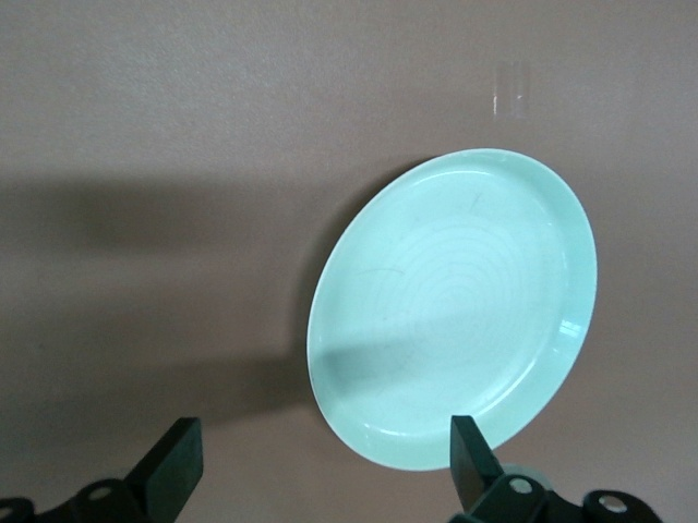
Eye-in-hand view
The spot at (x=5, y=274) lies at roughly 162 mm from the camera.
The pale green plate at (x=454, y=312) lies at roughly 246 mm from the camera.
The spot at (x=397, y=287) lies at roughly 227 mm from the camera.
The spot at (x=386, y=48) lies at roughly 193 mm from the camera.
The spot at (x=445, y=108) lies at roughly 211 mm from the camera.
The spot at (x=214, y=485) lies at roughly 219 mm from the camera.
